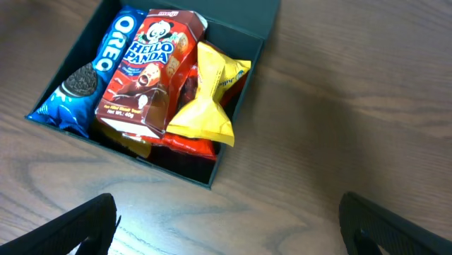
Compute the distance along the gripper's forward axis from the finger tips to the blue packet at column 65, row 112.
Options: 13 centimeters | 20 centimeters | 8 centimeters
13 centimeters
Compute the distance along the gripper's forward axis from the finger tips to the small yellow-printed packet at column 201, row 121.
Options: 21 centimeters | 12 centimeters
12 centimeters
Test item: indicate whether the blue packet at column 65, row 112 is located left or right of the gripper.
Options: right | left
left
can u tell if the small yellow-printed packet at column 201, row 121 is left or right of gripper
Options: left | right
left
